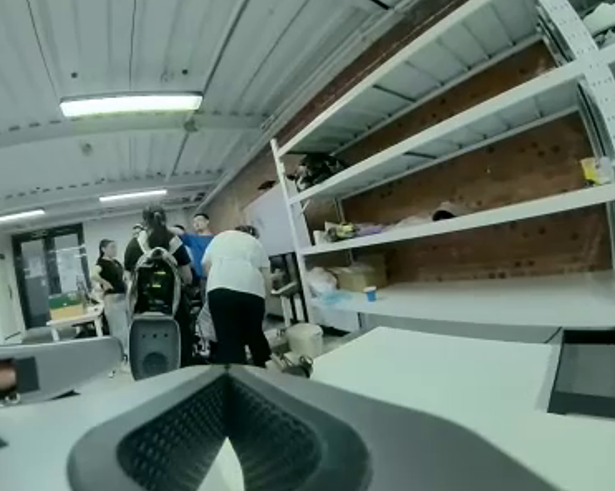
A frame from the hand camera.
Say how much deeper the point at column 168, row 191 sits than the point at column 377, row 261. 7.8 feet.
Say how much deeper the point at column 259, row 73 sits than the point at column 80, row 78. 3.1 feet.
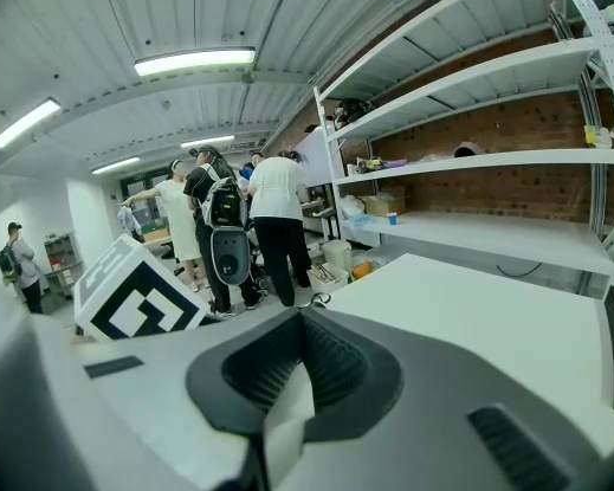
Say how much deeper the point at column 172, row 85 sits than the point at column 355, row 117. 1.0 feet.
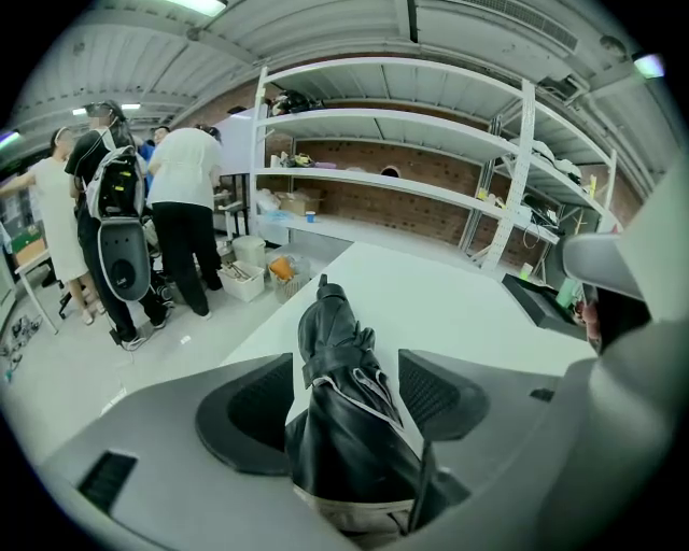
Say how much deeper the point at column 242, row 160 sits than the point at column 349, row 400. 4.1 feet.
